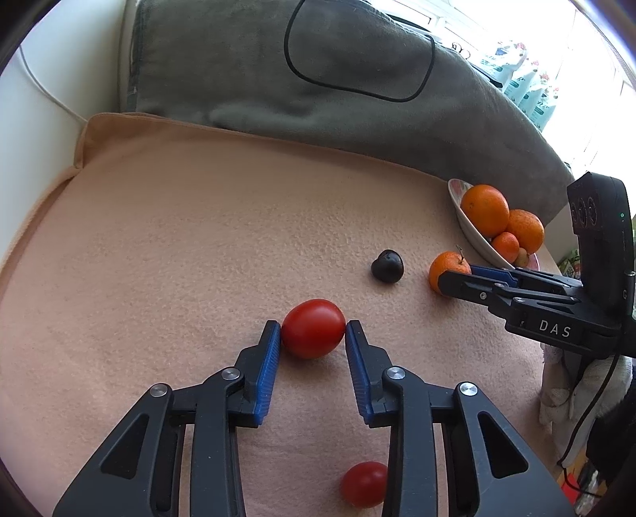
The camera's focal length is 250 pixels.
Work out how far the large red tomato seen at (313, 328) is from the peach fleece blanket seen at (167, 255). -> 10.1 cm or so.
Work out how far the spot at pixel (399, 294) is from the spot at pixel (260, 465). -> 14.0 cm or so.
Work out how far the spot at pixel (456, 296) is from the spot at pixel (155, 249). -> 20.7 cm or so.
